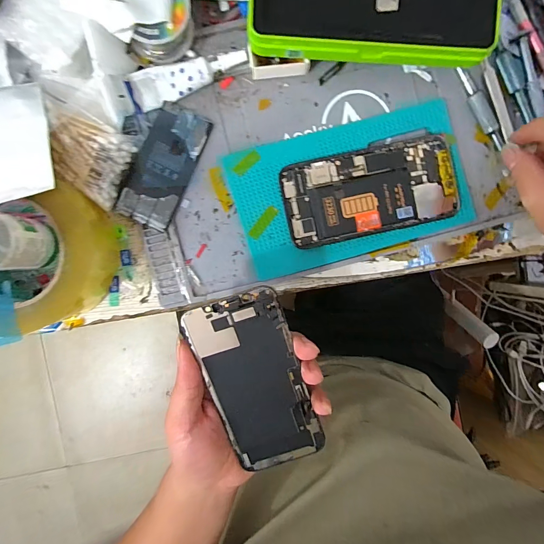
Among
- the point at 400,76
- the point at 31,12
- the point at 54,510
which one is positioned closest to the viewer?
the point at 31,12

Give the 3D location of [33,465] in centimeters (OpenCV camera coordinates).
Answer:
(-76.6, 62.1, 104.7)

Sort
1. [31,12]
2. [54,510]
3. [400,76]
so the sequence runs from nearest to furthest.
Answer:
[31,12]
[400,76]
[54,510]

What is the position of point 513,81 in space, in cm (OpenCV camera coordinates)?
(20.8, -16.4, 28.2)

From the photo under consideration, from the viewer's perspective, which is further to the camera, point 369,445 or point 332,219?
point 369,445

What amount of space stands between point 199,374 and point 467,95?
0.319 metres

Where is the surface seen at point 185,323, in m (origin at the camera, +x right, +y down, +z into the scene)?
(-0.059, 0.035, 0.222)

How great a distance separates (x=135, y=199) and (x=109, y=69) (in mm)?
99

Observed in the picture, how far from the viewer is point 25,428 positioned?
1.037 m

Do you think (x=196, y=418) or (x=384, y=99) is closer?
(x=196, y=418)

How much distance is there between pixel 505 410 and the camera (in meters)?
0.763

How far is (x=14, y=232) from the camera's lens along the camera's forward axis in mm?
205

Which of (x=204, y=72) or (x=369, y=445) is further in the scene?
(x=369, y=445)

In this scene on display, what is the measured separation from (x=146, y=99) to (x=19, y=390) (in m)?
1.146

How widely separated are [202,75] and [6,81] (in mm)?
143

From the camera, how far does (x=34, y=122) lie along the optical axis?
0.231 metres

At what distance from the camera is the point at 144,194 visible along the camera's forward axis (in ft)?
0.886

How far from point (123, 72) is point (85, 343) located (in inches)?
37.87

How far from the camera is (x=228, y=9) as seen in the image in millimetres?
274

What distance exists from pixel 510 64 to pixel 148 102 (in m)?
0.310

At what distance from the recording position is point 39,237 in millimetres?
228

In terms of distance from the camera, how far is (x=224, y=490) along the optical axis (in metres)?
0.268

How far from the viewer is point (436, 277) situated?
2.391 ft
